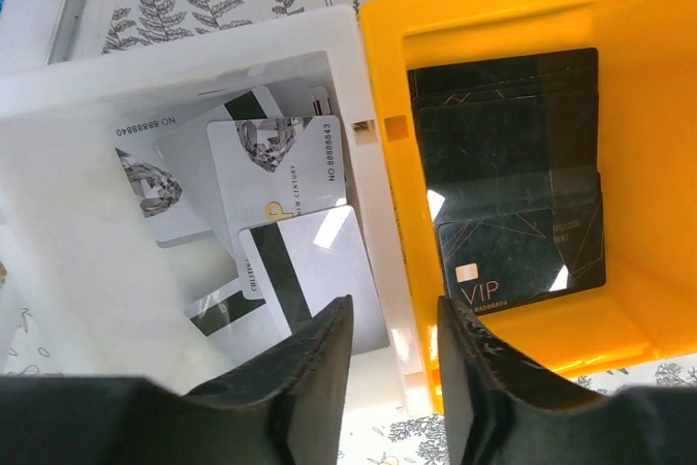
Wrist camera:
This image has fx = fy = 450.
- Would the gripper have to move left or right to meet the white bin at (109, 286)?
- left
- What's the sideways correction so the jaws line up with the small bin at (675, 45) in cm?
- 9.9 cm to the right
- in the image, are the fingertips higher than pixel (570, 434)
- yes
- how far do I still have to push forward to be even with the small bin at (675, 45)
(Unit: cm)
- 7.5 cm
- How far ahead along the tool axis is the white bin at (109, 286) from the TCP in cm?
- 1.3 cm
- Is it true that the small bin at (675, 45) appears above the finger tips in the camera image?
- yes
